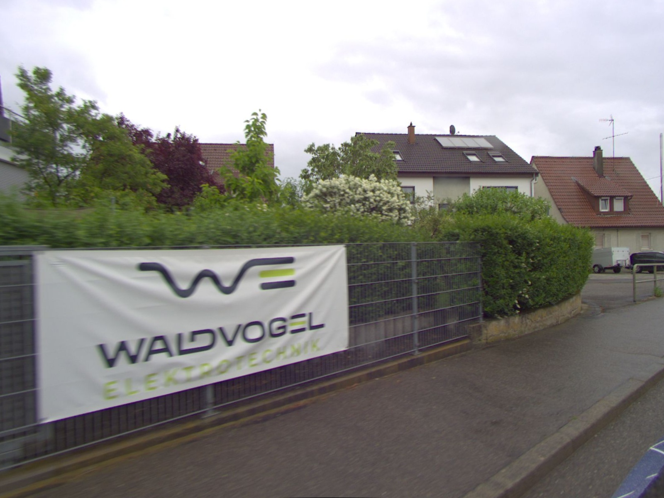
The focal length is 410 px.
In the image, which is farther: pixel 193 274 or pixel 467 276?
pixel 467 276

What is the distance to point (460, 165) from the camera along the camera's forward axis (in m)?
30.6

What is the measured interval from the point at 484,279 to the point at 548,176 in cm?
3304

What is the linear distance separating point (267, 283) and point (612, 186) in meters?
38.2

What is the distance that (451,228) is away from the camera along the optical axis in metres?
5.99

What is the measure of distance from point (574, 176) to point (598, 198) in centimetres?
285

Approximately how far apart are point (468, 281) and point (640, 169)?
39864mm

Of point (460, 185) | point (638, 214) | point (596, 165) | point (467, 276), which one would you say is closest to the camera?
point (467, 276)

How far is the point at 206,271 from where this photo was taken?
10.2 feet

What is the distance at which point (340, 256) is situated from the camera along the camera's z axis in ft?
13.2

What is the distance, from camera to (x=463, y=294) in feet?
18.5

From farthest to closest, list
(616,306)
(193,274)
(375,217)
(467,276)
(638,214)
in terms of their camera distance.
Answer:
(638,214) > (616,306) > (467,276) > (375,217) > (193,274)

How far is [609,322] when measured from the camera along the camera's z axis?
7578 mm

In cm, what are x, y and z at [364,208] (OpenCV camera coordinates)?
(51, -61, 641)

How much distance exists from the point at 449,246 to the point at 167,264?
4213mm

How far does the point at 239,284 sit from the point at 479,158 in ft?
105

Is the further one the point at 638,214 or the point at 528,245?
the point at 638,214

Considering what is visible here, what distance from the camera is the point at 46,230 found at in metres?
2.85

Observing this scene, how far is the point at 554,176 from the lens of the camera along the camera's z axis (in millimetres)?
34291

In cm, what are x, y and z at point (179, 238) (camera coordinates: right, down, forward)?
(-130, -9, 351)

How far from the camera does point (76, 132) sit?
1021 cm

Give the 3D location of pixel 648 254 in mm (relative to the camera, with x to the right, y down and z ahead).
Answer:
(22421, 349, 29164)

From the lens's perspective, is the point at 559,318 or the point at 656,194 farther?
the point at 656,194
